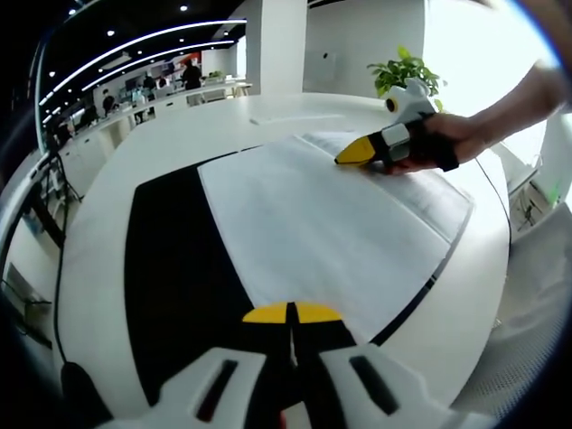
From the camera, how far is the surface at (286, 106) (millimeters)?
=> 619 millimeters.
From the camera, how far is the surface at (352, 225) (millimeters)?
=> 172 millimeters.
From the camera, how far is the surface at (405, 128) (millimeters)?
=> 176 millimeters.
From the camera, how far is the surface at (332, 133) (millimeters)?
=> 354 millimeters.
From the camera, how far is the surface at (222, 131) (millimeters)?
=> 397 millimeters.
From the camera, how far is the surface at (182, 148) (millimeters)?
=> 333 millimeters.
